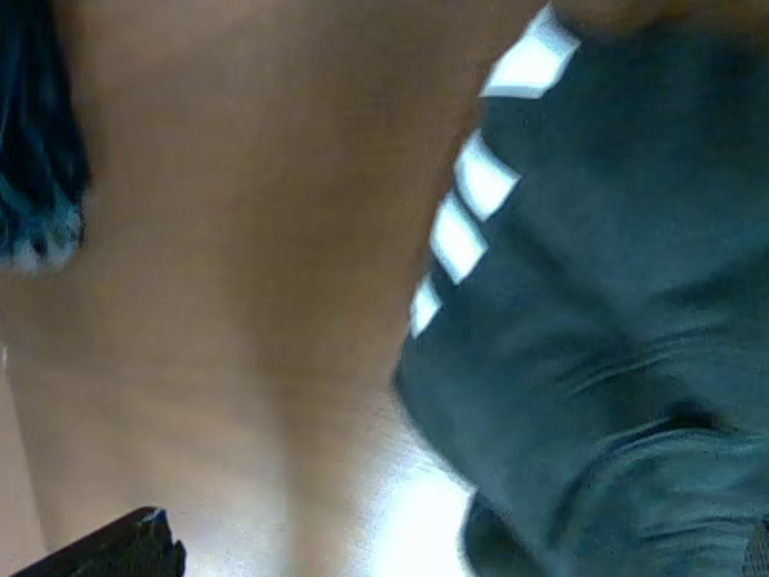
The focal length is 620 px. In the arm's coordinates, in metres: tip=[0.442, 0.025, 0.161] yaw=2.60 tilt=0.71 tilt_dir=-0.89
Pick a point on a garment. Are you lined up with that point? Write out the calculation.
Garment: at (714, 305)
Going straight down, the gripper lands at: (712, 370)
Offset right in the picture: about -0.001 m
Offset up in the picture: about 0.021 m
Picture right, in the arm's axes = (cos(yaw), sin(yaw)) = (cos(2.60), sin(2.60)) = (-0.857, 0.516)
Picture up, in the arm's axes = (-sin(yaw), cos(yaw)) = (-0.516, -0.857)
Move = offset right * picture right + offset up * picture up = -0.001 * (-0.857, 0.516) + 0.021 * (-0.516, -0.857) = (-0.010, -0.019) m
Goal = tip + move = (0.442, 0.025) + (-0.010, -0.019) = (0.432, 0.006) m
Length of the move = sqrt((-0.010)^2 + (-0.019)^2) = 0.021 m
Lined up (within 0.02 m)? 0.021 >= 0.02, so no
